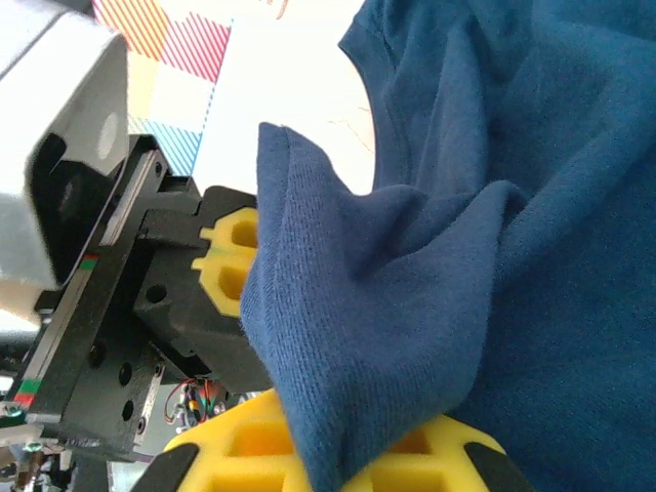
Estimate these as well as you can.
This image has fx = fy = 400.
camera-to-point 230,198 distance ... 13.1 cm.
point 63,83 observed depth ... 6.8 cm.
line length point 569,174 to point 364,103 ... 20.1 cm.
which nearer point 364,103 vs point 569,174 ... Point 569,174.
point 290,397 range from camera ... 6.0 cm.
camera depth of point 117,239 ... 11.7 cm.
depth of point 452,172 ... 17.5 cm.
